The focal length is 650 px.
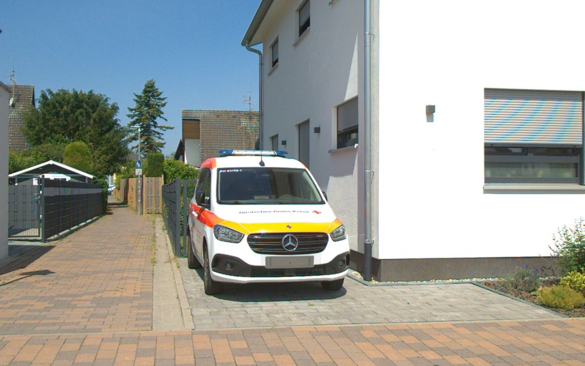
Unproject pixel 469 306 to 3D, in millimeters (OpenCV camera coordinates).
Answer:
(2025, 1351, 7469)

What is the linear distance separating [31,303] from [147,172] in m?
33.2

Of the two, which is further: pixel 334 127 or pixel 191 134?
pixel 191 134

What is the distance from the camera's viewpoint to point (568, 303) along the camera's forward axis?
24.3 feet

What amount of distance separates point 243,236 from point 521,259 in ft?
14.6

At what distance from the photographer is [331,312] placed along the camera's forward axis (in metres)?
7.06

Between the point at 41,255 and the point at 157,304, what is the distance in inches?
247

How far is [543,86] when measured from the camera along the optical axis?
9740 mm

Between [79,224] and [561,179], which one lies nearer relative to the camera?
[561,179]

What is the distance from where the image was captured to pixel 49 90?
42.5 m

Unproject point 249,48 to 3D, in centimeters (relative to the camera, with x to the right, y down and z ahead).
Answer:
(-137, -405, 2041)

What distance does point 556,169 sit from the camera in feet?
32.7

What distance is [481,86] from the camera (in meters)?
9.54

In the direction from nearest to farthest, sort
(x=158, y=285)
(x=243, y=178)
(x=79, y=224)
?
(x=158, y=285) < (x=243, y=178) < (x=79, y=224)

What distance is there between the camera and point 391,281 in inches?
363

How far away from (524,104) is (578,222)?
1850 mm

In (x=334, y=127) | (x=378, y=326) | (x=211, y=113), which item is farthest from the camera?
(x=211, y=113)

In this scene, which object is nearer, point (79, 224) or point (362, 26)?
point (362, 26)

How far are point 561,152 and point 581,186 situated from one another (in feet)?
1.89

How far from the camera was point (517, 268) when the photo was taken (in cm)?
861

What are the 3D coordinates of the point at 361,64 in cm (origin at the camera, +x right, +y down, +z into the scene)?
(109, -177, 1019)

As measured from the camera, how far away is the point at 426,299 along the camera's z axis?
25.7ft

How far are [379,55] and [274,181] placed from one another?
2.42 metres
